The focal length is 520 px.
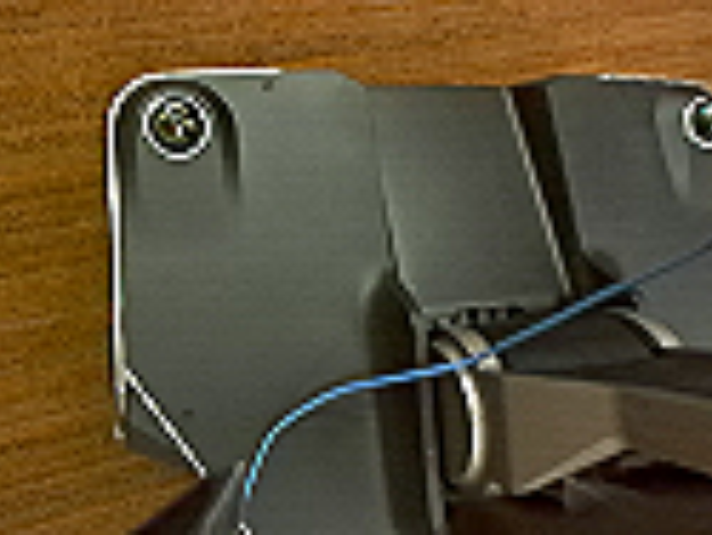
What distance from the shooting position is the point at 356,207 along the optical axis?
0.45 m

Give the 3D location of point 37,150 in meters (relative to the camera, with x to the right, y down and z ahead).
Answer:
(-0.417, -0.153, 0.643)

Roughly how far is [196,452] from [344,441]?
0.369 ft

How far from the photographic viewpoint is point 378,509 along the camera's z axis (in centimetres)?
39.8

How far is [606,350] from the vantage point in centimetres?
37.1

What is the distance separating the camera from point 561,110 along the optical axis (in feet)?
1.80

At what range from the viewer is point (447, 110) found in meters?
0.54

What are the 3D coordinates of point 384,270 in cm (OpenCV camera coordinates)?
(2.4, 0.2, 44.8)

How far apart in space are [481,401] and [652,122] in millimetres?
404

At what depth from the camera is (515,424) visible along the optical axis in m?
0.34

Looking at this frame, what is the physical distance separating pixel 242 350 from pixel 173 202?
13.3 centimetres

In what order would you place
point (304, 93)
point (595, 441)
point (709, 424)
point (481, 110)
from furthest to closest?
point (481, 110) → point (304, 93) → point (595, 441) → point (709, 424)

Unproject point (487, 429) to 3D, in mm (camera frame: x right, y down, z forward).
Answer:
(86, 108, 352)

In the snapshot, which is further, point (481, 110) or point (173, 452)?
point (481, 110)

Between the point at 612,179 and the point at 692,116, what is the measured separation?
4.92 inches

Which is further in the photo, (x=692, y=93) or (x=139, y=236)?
(x=692, y=93)

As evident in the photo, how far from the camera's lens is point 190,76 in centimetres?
43.1

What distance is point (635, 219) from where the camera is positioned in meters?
0.56

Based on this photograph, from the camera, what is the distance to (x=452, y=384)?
1.198ft

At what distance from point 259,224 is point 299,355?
0.11 m

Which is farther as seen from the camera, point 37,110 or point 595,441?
point 37,110

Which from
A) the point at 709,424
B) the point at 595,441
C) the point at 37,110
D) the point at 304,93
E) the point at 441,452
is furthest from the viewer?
the point at 37,110

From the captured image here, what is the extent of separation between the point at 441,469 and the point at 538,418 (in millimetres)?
89
